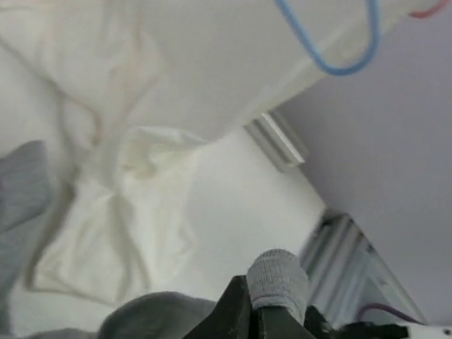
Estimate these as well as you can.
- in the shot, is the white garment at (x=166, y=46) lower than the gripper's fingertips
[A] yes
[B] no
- B
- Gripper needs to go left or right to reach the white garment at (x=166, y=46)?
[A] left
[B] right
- A
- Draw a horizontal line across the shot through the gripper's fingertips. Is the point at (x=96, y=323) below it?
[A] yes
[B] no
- A
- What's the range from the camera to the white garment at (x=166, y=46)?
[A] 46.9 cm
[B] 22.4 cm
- A
